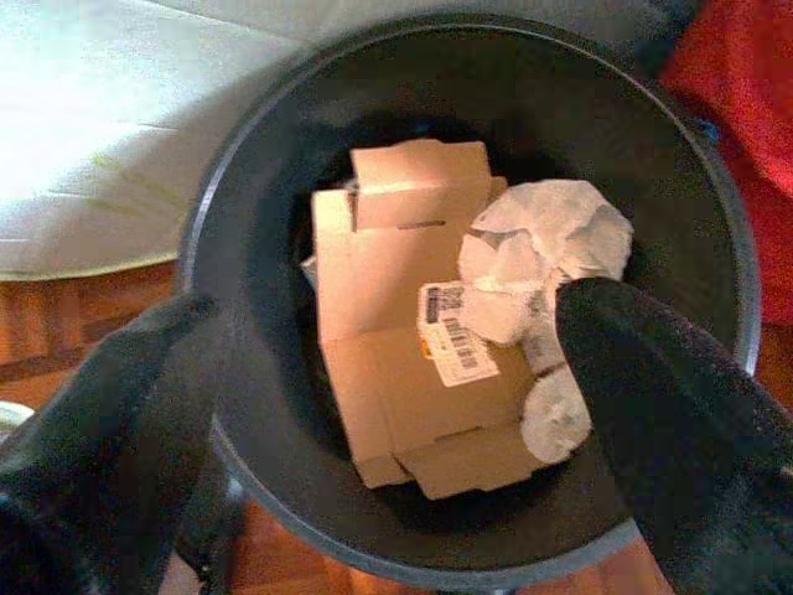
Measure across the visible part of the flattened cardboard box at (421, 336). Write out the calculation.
Real size ≈ 23.8 cm
Edges: (392, 147), (447, 496)
Apparent size = √((447 - 392)² + (496 - 147)²) = 353 px
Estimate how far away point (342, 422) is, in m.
0.366
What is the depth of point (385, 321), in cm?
41.8
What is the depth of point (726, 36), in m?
0.244
